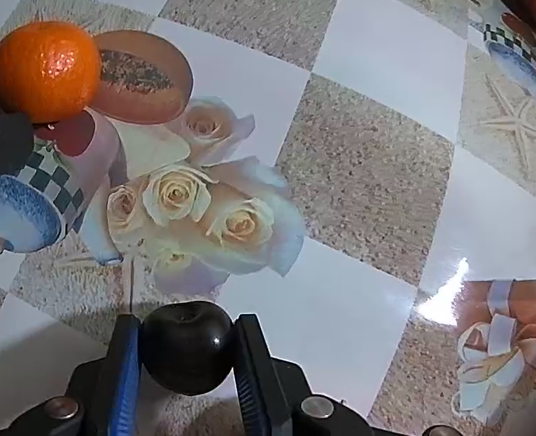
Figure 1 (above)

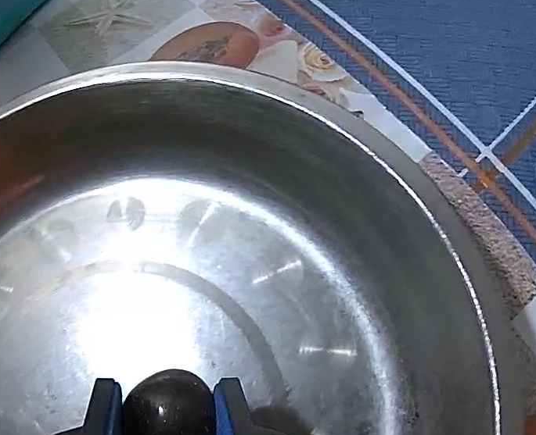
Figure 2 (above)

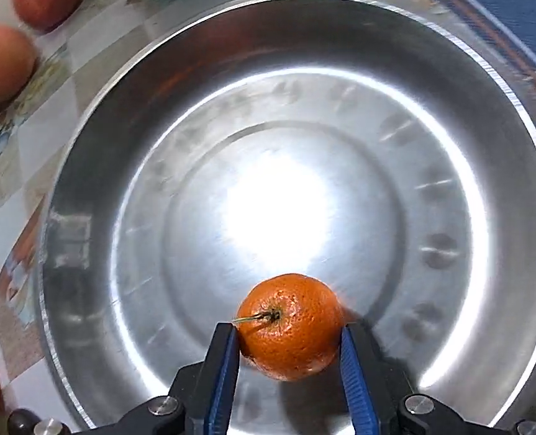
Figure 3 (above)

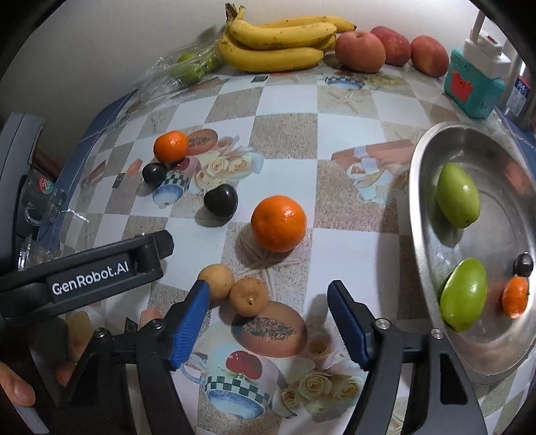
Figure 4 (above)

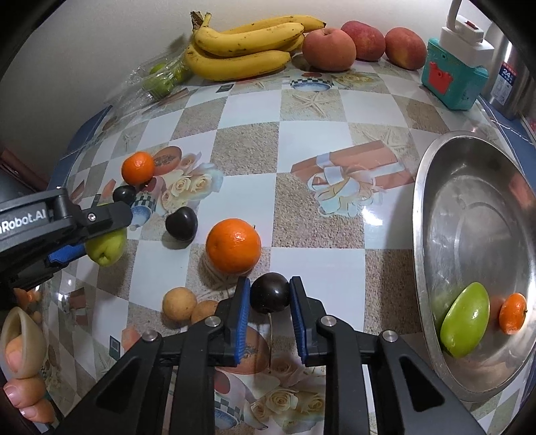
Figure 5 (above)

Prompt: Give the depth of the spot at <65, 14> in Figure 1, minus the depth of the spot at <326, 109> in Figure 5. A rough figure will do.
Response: -2 cm

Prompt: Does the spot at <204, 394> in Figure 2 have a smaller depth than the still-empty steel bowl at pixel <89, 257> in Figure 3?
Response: yes

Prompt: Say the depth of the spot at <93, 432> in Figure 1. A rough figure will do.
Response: 7 cm

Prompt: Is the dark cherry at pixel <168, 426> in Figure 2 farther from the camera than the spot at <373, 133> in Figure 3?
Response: no

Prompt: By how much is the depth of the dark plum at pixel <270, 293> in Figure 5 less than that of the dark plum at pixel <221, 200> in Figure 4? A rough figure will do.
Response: 4 cm

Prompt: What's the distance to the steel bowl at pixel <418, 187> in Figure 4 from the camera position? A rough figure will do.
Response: 11 cm

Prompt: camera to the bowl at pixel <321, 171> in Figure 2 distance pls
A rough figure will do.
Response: 14 cm

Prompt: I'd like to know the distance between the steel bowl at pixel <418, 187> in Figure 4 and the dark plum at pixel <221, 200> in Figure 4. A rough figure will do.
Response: 14 cm

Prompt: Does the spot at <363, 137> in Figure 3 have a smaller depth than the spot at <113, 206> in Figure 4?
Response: yes

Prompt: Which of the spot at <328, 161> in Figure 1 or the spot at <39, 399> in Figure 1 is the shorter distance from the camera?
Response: the spot at <39, 399> in Figure 1

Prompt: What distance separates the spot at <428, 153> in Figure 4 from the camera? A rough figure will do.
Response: 12 cm

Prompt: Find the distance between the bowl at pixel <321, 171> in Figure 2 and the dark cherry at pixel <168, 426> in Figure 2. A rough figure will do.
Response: 8 cm

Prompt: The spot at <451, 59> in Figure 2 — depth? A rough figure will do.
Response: 19 cm

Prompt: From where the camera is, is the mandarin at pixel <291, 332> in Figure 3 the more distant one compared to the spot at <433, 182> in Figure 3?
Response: no

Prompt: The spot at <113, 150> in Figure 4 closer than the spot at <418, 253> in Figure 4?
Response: no

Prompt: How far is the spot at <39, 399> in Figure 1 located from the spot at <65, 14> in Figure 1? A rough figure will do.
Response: 15 cm

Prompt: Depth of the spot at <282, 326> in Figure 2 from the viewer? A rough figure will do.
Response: 15 cm

